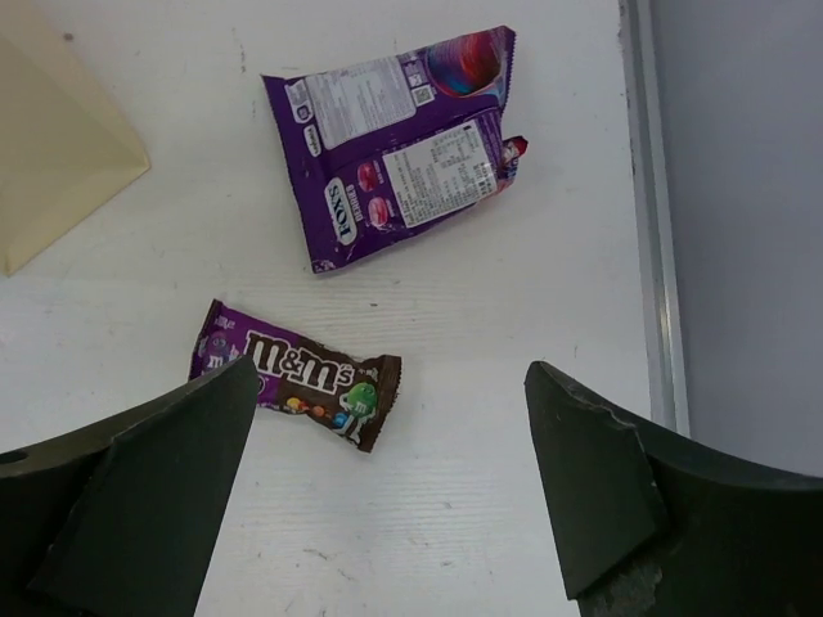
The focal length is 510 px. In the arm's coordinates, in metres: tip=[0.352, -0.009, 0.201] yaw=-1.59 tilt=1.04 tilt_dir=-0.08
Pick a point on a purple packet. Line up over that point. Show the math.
Purple packet: pixel (347, 392)
Going straight down, the gripper lands at: (374, 382)
Offset right in the picture ≈ -0.017 m
Offset up in the picture ≈ -0.006 m
Picture right, in the arm's axes = (cos(yaw), sin(yaw)) = (cos(-1.59), sin(-1.59)) = (-0.019, -1.000)
Picture up, in the arm's axes = (-sin(yaw), cos(yaw)) = (1.000, -0.019)
Move = offset right × picture right + offset up × picture up = -0.017 × (-0.019, -1.000) + (-0.006) × (1.000, -0.019) = (-0.006, 0.017) m
New position = tip + move = (0.352, -0.009) + (-0.006, 0.017) = (0.346, 0.008) m
Length of the move = √((-0.006)² + 0.017²) = 0.018 m
Lined up to begin with (within 0.02 m)? 0.018 < 0.02, so yes
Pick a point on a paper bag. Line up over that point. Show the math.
Paper bag: pixel (70, 151)
Going straight down, the gripper lands at: (374, 382)
Offset right in the picture ≈ -0.168 m
Offset up in the picture ≈ 0.121 m
Picture right, in the arm's axes = (cos(yaw), sin(yaw)) = (cos(-1.59), sin(-1.59)) = (-0.019, -1.000)
Picture up, in the arm's axes = (-sin(yaw), cos(yaw)) = (1.000, -0.019)
Move = offset right × picture right + offset up × picture up = -0.168 × (-0.019, -1.000) + 0.121 × (1.000, -0.019) = (0.124, 0.166) m
New position = tip + move = (0.352, -0.009) + (0.124, 0.166) = (0.476, 0.157) m
Length of the move = √(0.124² + 0.166²) = 0.207 m
Lined up to begin with (within 0.02 m)? 0.207 ≥ 0.02, so no
